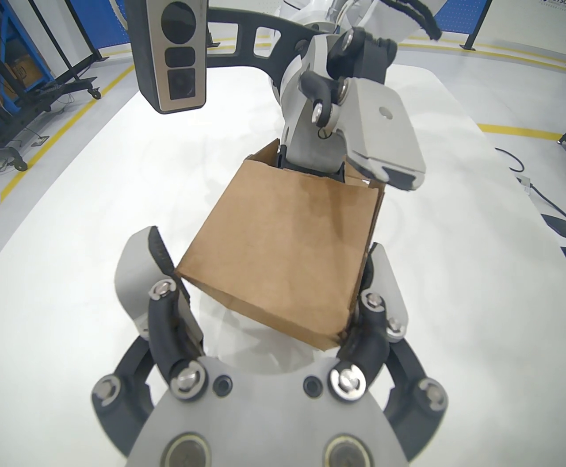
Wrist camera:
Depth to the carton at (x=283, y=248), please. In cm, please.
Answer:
9.9 centimetres
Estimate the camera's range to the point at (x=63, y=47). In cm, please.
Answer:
210.4 centimetres
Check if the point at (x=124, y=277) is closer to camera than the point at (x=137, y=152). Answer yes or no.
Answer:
yes
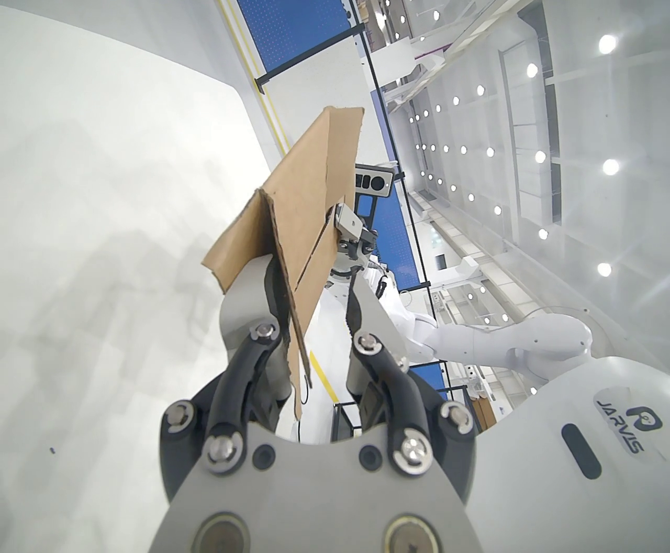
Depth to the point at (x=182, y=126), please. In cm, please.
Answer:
34.6 centimetres
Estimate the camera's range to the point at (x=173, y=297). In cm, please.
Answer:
26.7 centimetres
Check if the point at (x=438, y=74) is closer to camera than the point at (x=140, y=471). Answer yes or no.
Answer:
no
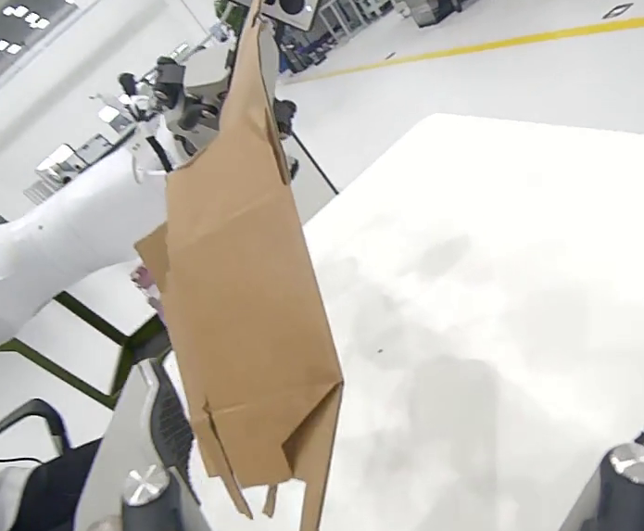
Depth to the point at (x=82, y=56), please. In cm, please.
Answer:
572.9 centimetres
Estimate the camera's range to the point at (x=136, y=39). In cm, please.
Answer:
589.1 centimetres
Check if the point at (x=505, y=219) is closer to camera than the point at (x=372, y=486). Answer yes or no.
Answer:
no
